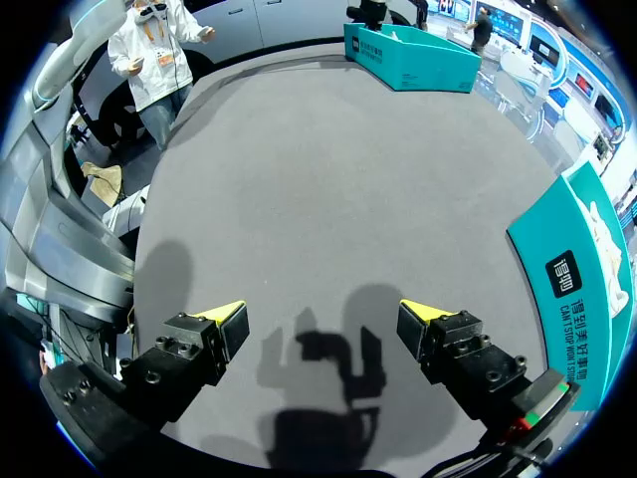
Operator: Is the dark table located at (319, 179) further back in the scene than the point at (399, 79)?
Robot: No
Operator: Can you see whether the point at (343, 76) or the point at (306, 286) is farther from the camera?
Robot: The point at (343, 76)
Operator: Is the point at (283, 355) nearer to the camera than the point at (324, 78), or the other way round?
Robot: The point at (283, 355)
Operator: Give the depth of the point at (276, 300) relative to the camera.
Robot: Around 9.0 inches
